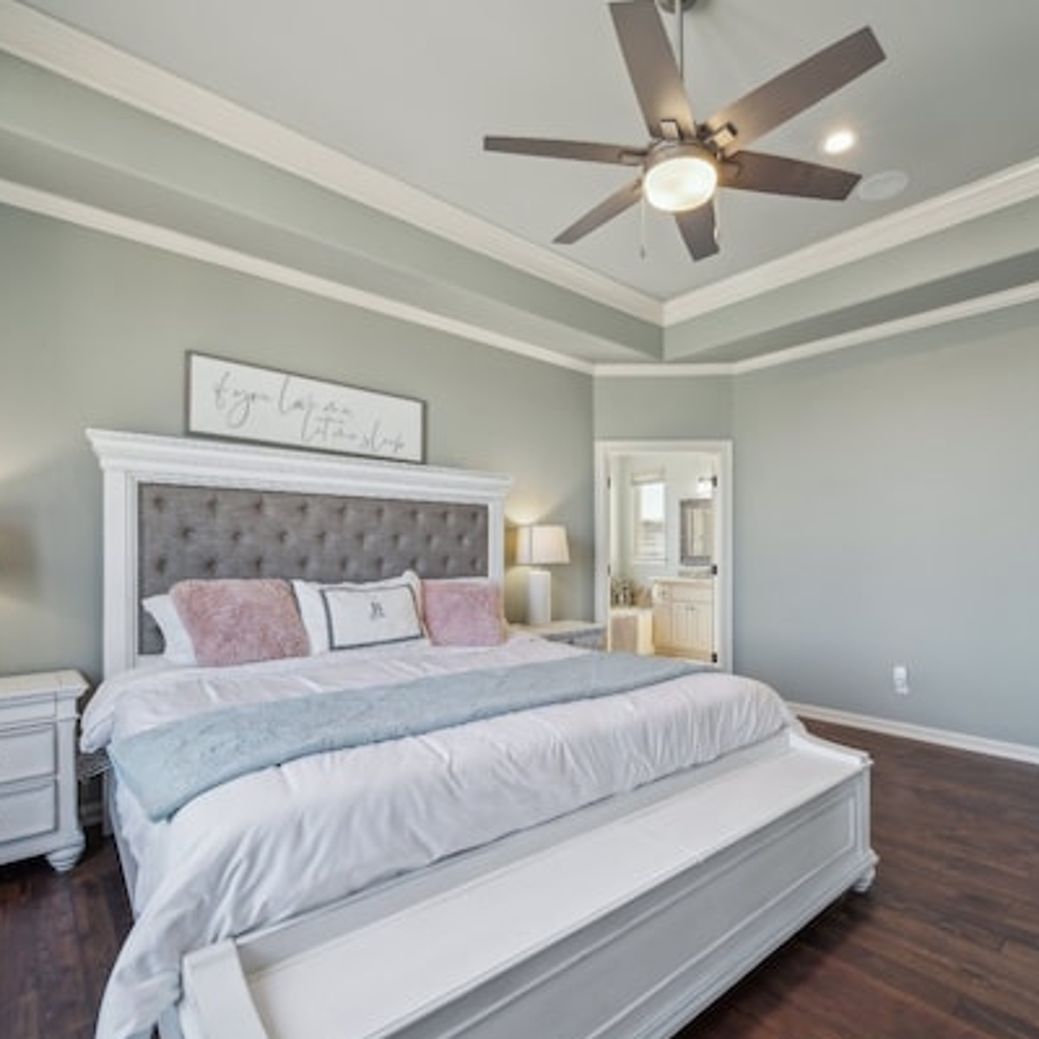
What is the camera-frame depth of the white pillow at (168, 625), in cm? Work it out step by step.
Edge pixels: (154, 594), (184, 666)
Actual size across the line of sight ~ 32.9 cm
Size in pixels = sqrt((184 - 154)**2 + (666 - 594)**2) = 78 px
Focal length ~ 650 px
Depth = focal length * actual size / size in pixels = 650 * 32.9 / 78 = 274.2 cm
